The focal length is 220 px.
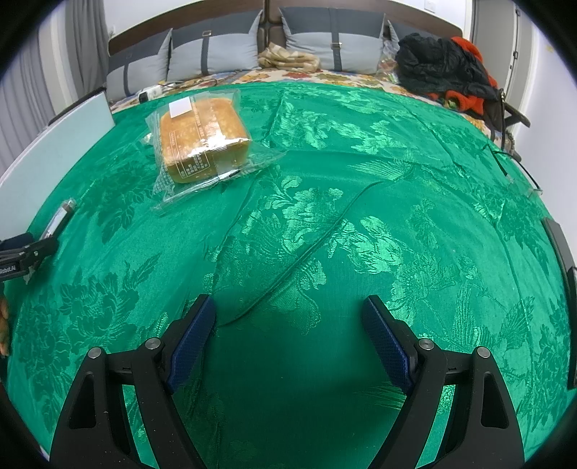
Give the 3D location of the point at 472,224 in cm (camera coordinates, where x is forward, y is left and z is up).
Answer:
(14.4, -16.6, 1.3)

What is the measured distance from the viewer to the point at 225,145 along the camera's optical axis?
0.14m

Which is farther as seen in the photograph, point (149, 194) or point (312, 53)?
point (312, 53)

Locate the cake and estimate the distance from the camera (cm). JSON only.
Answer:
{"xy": [202, 141], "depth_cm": 14.0}

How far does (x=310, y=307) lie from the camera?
0.11m

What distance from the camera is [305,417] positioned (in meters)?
0.08

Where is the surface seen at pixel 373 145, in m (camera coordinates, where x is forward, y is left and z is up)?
(0.216, -0.097, 0.104)

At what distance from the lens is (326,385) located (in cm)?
8.8

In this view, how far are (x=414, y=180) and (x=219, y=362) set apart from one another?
0.21 m

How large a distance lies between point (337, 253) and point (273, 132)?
6.80 inches

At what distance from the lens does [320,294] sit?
118 millimetres

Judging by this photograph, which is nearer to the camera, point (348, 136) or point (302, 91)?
point (348, 136)

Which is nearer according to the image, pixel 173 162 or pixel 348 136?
pixel 173 162

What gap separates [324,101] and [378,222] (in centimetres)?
26.8

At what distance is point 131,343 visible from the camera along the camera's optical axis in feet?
0.32

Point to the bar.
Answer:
[60,218]

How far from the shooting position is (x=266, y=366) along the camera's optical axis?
95 millimetres

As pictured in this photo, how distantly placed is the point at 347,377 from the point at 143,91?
1184 mm

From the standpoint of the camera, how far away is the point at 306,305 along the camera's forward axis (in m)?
0.11
